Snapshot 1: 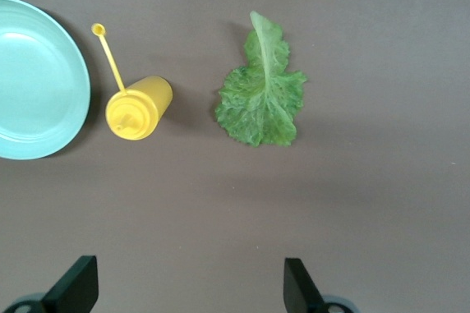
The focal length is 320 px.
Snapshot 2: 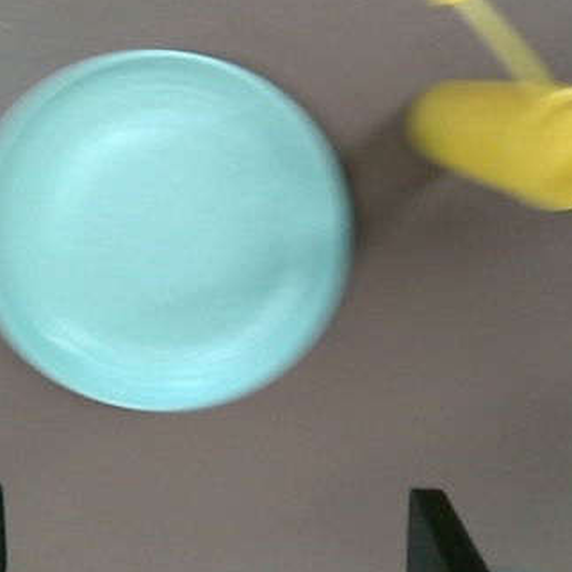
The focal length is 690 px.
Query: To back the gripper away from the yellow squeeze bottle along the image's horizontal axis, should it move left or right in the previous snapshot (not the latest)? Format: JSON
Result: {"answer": "right"}
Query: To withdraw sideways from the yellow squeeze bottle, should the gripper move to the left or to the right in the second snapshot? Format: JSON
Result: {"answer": "left"}
